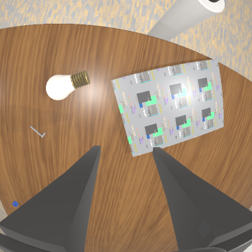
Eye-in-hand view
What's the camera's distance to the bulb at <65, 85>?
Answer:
About 21.0 centimeters.
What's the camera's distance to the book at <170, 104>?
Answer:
About 25.7 centimeters.
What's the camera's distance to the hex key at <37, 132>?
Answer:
About 26.5 centimeters.
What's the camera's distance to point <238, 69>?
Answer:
About 89.3 centimeters.
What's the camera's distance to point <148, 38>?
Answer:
About 23.3 centimeters.
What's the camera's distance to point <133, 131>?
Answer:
About 26.7 centimeters.
